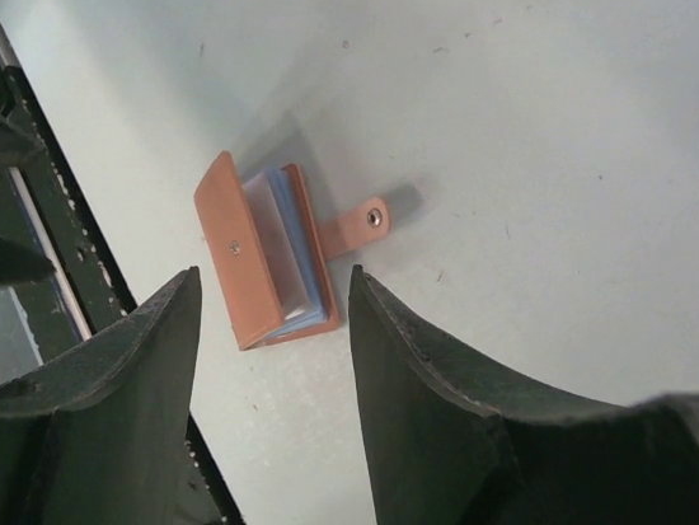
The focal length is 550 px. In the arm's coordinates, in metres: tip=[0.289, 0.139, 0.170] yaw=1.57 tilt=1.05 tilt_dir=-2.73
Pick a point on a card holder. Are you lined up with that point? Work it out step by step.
Card holder: at (264, 204)
Where the gripper would land if it went straight down: (454, 260)
Gap right in the image ~ -0.111 m
Gap up in the image ~ 0.032 m
Image right, in the arm's axes = (cos(yaw), sin(yaw)) = (cos(1.57), sin(1.57)) = (0.001, 1.000)
Image up, in the arm's axes = (-sin(yaw), cos(yaw)) = (-1.000, 0.001)
Move = gap right * image right + gap up * image up = -0.111 * (0.001, 1.000) + 0.032 * (-1.000, 0.001) = (-0.032, -0.111) m
New position = tip + move = (0.289, 0.139) + (-0.032, -0.111) = (0.257, 0.028) m
Length of the move = sqrt((-0.032)**2 + (-0.111)**2) = 0.116 m
Lined up (within 0.02 m)? 0.116 >= 0.02, so no
